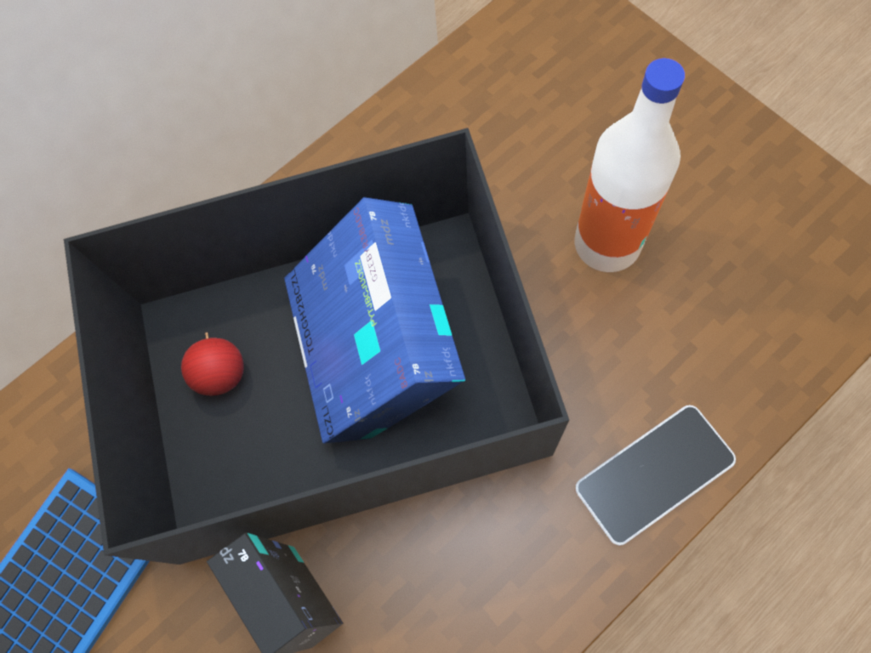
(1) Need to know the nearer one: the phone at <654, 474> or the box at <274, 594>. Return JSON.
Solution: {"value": "box"}
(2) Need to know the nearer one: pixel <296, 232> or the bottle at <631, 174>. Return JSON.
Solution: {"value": "bottle at <631, 174>"}
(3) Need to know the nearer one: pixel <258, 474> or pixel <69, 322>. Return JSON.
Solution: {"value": "pixel <258, 474>"}
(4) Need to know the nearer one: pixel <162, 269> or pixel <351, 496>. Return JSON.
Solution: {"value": "pixel <351, 496>"}
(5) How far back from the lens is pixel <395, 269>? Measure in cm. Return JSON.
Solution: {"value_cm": 73.2}
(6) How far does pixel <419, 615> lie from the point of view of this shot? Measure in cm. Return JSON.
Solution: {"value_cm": 77.5}
